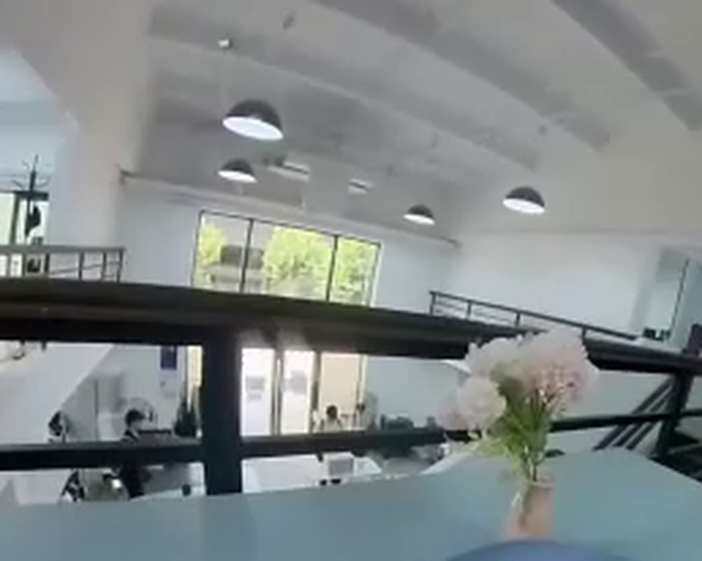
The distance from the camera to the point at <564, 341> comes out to 0.34m.
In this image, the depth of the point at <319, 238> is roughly 7.51m.
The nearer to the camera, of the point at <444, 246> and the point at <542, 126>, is the point at <542, 126>.
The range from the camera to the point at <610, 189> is 4.89m.
